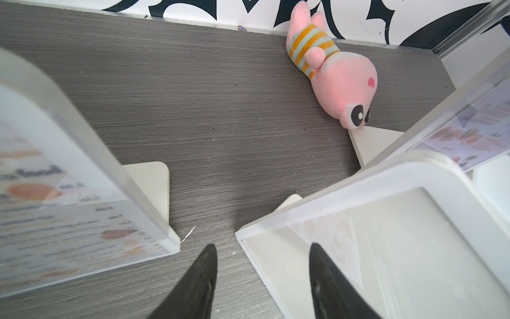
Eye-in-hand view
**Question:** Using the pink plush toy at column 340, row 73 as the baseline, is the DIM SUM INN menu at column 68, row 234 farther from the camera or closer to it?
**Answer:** closer

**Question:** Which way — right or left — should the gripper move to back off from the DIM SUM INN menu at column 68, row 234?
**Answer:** right

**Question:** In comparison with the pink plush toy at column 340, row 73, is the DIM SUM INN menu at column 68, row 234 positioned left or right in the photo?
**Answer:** left

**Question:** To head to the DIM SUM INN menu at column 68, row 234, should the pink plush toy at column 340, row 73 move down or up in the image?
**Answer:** down

